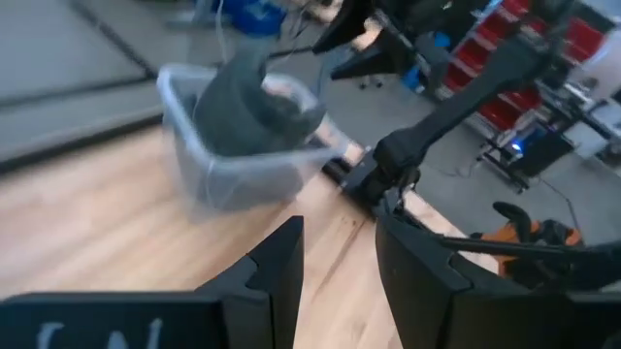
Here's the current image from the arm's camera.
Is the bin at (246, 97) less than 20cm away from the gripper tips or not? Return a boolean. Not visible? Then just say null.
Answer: False
